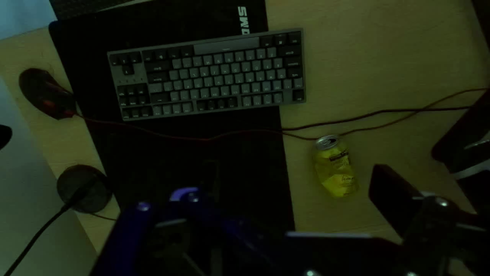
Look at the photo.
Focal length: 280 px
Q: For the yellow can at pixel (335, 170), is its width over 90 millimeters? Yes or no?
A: no
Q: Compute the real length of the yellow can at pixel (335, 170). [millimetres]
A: around 128 millimeters
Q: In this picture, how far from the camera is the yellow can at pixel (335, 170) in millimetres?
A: around 548 millimeters
